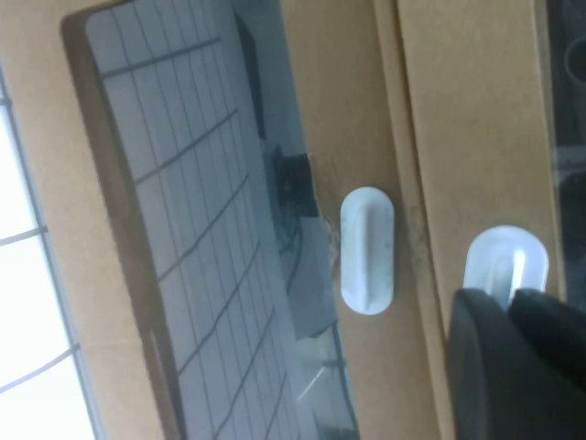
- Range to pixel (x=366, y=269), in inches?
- Approximately 6.6 inches
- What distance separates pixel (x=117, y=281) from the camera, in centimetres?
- Approximately 20.1 centimetres
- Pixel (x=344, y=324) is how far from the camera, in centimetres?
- Approximately 17.9 centimetres
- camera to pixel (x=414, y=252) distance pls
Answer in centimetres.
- Approximately 16.4 centimetres
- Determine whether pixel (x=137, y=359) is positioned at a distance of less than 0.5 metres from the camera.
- Yes
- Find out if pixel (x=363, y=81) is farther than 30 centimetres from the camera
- No
